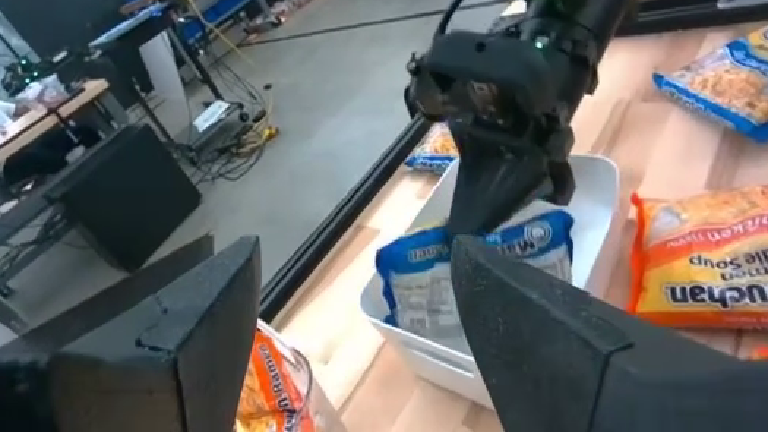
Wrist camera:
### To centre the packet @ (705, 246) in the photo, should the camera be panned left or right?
right

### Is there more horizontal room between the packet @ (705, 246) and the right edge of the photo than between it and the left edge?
no

